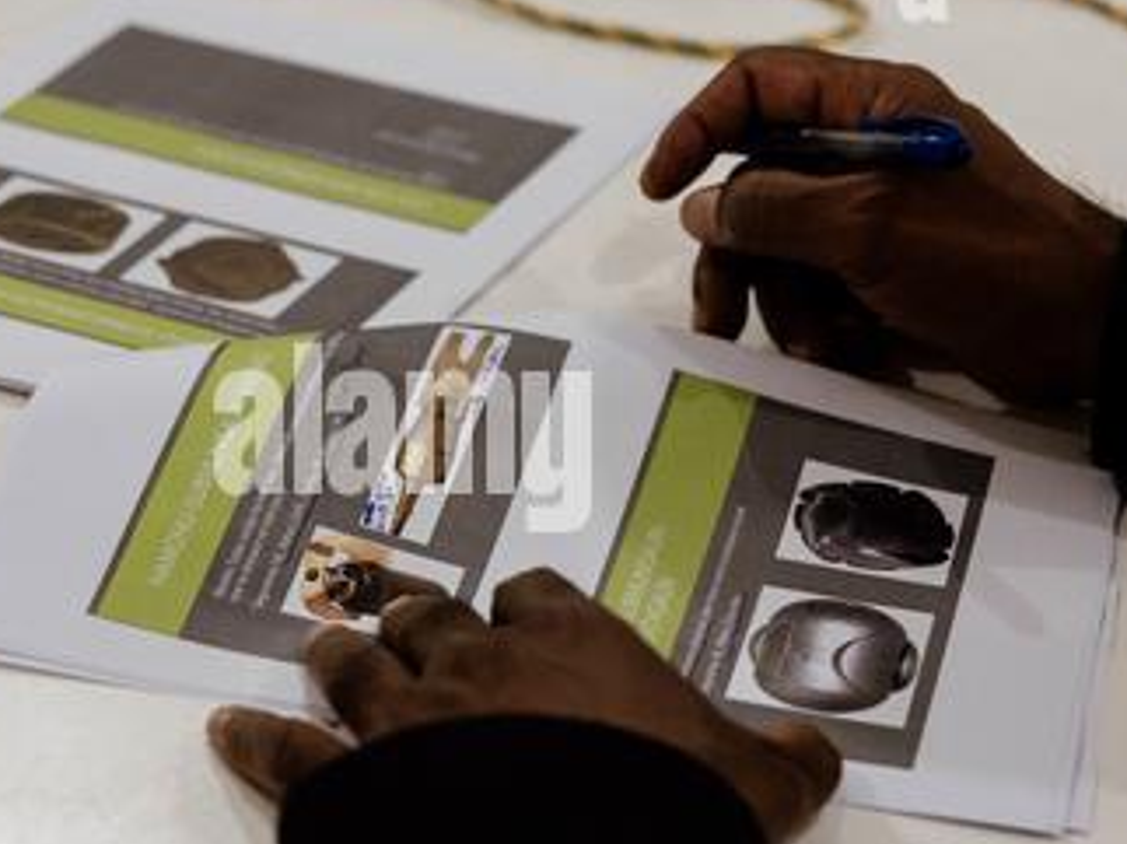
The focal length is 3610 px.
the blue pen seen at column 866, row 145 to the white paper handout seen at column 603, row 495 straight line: 0.119m
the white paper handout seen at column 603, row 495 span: 0.288m
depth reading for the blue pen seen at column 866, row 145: 0.965m
